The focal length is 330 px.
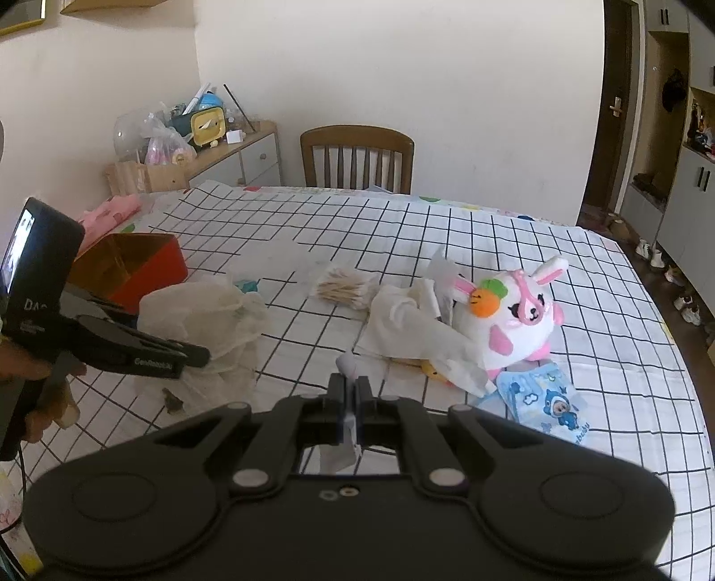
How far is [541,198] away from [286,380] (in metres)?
1.275

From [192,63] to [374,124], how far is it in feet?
2.736

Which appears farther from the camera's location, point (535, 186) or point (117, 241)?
point (535, 186)

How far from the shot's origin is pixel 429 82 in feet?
3.192

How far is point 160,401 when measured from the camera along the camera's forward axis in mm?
279

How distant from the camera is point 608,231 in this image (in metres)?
2.001

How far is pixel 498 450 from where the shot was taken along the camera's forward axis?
0.064m

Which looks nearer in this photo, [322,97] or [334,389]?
[334,389]

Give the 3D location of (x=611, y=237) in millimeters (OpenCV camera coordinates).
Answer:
(2015, -526, 1944)

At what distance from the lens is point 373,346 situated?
32.4 centimetres

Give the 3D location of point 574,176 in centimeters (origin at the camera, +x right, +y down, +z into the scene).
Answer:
(88.6, -51.1, 103.0)

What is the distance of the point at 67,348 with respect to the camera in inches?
5.60

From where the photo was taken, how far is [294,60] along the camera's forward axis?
39.62 inches

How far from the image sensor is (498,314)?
0.249m

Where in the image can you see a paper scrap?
[347,364]

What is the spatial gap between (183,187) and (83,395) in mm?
652

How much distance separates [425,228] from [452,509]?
0.500m

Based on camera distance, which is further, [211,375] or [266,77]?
[266,77]
